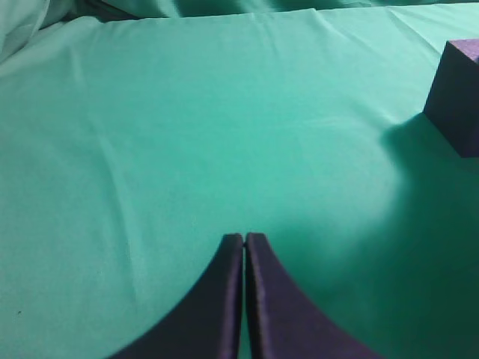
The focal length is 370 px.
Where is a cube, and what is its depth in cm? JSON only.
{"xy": [456, 98], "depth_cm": 31.8}
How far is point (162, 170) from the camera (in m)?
0.34
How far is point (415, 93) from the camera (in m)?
0.41
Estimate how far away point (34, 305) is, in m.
0.26
